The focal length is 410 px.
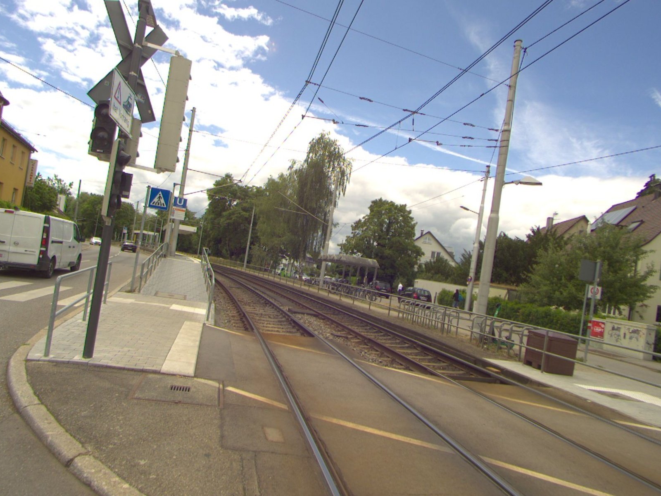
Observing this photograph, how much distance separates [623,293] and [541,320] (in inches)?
194

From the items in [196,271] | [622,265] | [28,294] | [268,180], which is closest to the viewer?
[28,294]

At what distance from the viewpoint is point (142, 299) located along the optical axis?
10.9 meters

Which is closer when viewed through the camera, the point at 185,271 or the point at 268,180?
the point at 185,271

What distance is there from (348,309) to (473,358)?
30.0 feet

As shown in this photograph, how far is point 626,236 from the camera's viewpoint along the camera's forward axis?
26339 mm

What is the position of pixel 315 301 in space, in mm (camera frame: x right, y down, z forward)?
(-865, 2792, 21993)

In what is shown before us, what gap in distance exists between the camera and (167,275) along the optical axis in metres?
16.4

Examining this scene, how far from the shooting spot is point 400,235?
56.6 m

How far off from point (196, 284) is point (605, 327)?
19.4 meters

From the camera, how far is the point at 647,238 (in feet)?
95.7

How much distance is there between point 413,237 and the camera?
58.2 metres

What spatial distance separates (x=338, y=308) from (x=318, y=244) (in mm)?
20938

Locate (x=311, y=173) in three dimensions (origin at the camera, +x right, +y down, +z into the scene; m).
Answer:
(-1.88, -7.00, 40.21)

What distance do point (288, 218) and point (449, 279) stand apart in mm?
23626

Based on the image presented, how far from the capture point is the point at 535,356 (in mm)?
9861

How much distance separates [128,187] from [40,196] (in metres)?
48.2

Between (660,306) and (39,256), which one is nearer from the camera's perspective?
(39,256)

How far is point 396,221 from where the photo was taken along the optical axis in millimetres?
57182

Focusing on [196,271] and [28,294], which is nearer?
[28,294]

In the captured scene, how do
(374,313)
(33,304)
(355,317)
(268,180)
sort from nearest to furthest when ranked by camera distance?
(33,304) → (355,317) → (374,313) → (268,180)

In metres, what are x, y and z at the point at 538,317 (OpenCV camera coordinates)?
(12.59, 4.06, 25.39)

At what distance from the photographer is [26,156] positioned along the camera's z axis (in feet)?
118
